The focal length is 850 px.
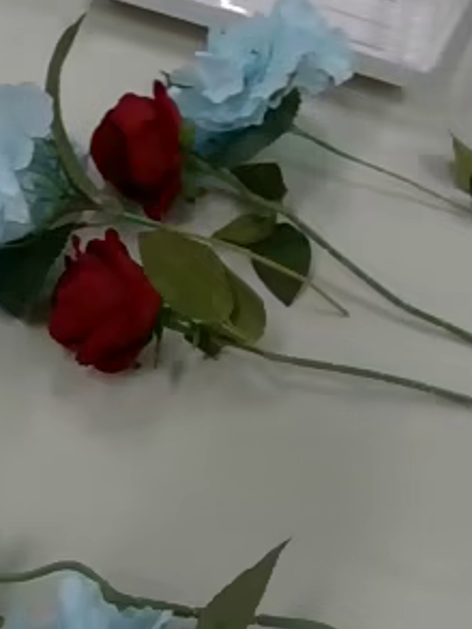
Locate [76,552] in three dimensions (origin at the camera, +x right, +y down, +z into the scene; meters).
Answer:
(-0.085, 0.127, 0.435)

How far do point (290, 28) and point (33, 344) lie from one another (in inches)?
12.58

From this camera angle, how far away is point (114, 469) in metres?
0.475

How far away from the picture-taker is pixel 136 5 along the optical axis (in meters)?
0.821

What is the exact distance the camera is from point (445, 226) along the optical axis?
2.281 ft

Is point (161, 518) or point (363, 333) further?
point (363, 333)

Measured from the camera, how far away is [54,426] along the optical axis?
1.594 feet

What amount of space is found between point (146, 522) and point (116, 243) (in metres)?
0.173

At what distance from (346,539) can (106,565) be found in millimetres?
139

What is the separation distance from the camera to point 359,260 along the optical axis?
0.644 meters

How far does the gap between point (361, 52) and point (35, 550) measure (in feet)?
1.751

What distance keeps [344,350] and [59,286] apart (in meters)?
0.199

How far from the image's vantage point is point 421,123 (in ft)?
2.592

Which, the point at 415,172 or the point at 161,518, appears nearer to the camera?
the point at 161,518

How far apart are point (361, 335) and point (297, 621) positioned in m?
0.221

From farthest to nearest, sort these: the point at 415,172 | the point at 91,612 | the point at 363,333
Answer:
the point at 415,172 → the point at 363,333 → the point at 91,612

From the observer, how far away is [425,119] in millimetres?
794

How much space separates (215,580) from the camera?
0.443 metres

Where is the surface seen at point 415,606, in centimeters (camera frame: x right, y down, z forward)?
(9.9, 16.2, 45.9)

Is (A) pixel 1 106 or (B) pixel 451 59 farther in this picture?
(B) pixel 451 59

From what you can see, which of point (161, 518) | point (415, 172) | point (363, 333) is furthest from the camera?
point (415, 172)

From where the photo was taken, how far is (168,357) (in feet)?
1.773

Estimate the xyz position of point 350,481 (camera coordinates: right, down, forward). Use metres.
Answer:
(0.069, 0.102, 0.506)
